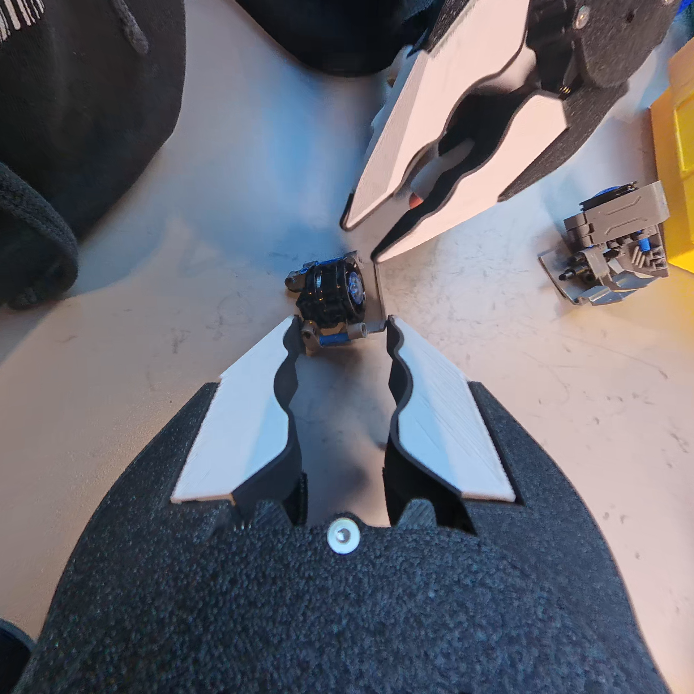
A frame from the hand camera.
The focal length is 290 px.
the yellow bin @ [676, 169] z distance from camera - 244 mm
depth difference (the grey assembly @ [616, 259] farther than point [75, 59]) - 103 mm
depth order point [684, 126] vs point [317, 33] - farther - point [684, 126]
measured distance the grey assembly @ [616, 259] to the pale tabletop @ [507, 375] - 137 mm
the pale tabletop @ [507, 375] range from camera - 178 mm
point [201, 112] range from camera - 174 mm
